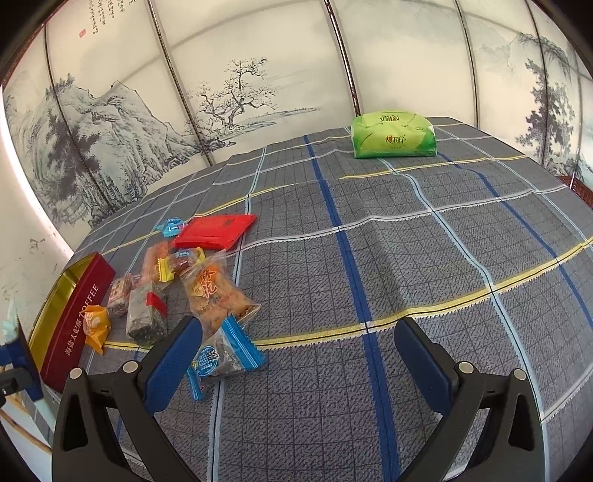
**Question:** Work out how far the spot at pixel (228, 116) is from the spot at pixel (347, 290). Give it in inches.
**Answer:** 25.8 in

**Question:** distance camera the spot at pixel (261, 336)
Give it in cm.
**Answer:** 15.6 cm

